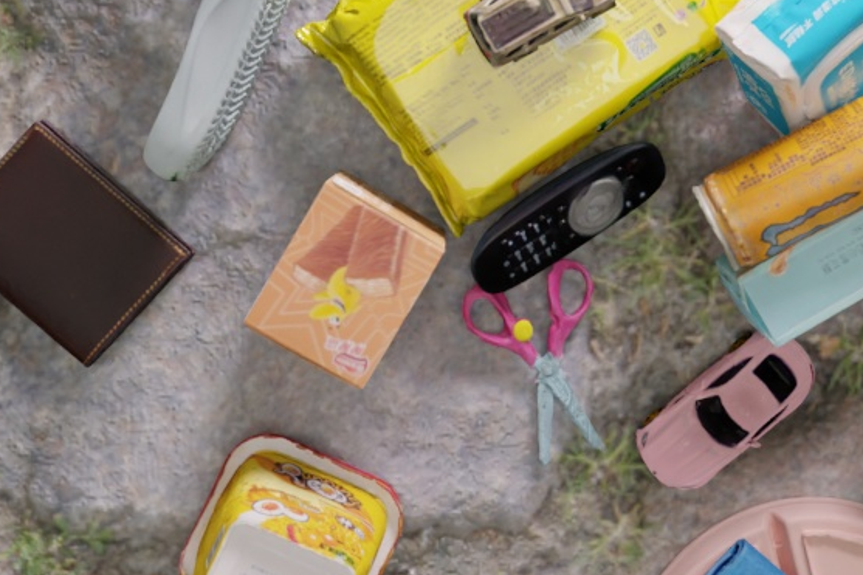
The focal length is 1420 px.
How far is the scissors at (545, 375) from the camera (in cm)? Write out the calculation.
Opposite edges: (549, 270), (601, 449)
Real size across the line of sight: about 11.6 cm
Size in pixels = sqrt((601 - 549)^2 + (449 - 270)^2) = 186 px
Depth = focal length * real size / size in pixels = 1420 * 11.6 / 186 = 88.6 cm
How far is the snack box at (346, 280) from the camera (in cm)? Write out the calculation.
Opposite edges: (393, 203), (302, 358)
Real size across the line of sight: about 10.5 cm
Size in pixels = sqrt((393 - 302)^2 + (358 - 203)^2) = 180 px
Depth = focal length * real size / size in pixels = 1420 * 10.5 / 180 = 82.8 cm
